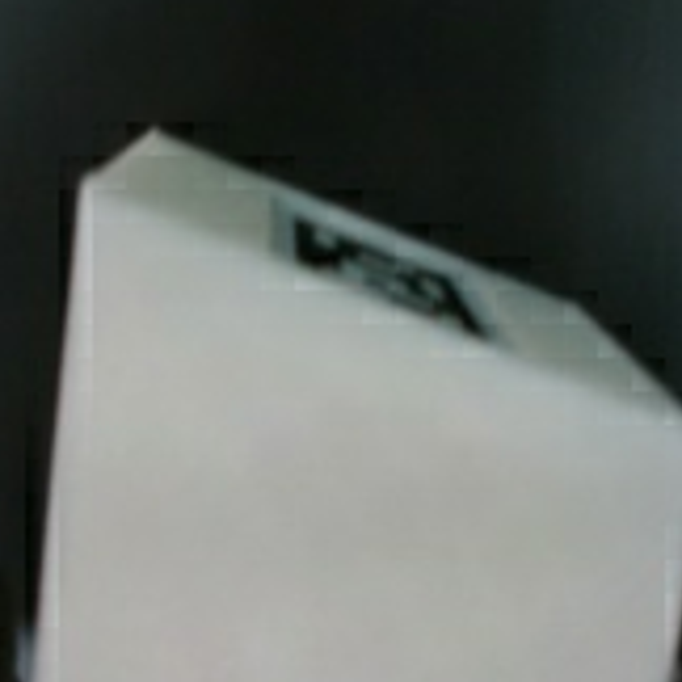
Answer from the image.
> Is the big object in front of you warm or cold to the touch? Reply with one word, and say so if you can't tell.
Unknown
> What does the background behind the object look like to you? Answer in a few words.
Dark, nearly black and plain
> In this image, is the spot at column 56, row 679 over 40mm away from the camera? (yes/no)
yes
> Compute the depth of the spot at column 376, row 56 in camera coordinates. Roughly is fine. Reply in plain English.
Estimated at 88mm.
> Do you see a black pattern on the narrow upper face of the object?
Yes, there is one.
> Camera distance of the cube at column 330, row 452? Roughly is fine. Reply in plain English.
Close to 63mm.
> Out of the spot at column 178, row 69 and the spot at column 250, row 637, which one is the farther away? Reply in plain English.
Farther: the spot at column 178, row 69
